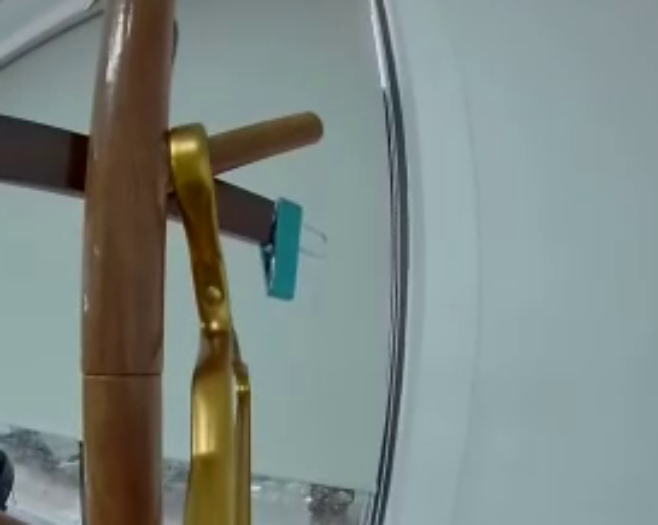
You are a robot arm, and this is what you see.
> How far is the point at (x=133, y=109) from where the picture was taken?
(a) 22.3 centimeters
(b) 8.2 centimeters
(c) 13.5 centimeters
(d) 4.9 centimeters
(c)
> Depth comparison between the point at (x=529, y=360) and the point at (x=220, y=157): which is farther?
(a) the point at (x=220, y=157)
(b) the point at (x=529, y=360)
(b)
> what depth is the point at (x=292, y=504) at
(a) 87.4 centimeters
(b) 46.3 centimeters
(a)
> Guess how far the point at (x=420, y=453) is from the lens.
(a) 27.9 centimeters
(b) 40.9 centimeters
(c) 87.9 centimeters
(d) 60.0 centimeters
(d)
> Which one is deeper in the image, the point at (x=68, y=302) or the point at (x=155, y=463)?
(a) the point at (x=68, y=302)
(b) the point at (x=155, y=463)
(a)
